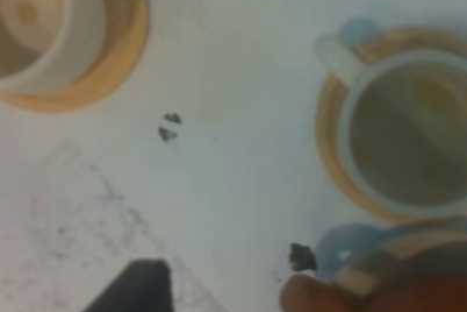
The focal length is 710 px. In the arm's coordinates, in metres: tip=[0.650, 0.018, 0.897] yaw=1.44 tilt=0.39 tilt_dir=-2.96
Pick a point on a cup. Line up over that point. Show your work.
Cup: pixel (16, 12)
Going straight down, the gripper lands at: (340, 174)
Gap right in the picture: about -0.122 m
Gap up in the picture: about 0.059 m
Picture right, in the arm's axes = (cos(yaw), sin(yaw)) = (cos(1.44), sin(1.44)) = (0.130, 0.991)
Picture up, in the arm's axes = (-sin(yaw), cos(yaw)) = (-0.991, 0.130)
Move = gap right * picture right + gap up * picture up = -0.122 * (0.130, 0.991) + 0.059 * (-0.991, 0.130) = (-0.074, -0.113) m
Goal = tip + move = (0.650, 0.018) + (-0.074, -0.113) = (0.576, -0.095) m
Distance to move = sqrt((-0.074)^2 + (-0.113)^2) = 0.135 m
Already lined up (within 0.02 m)? 0.135 >= 0.02, so no
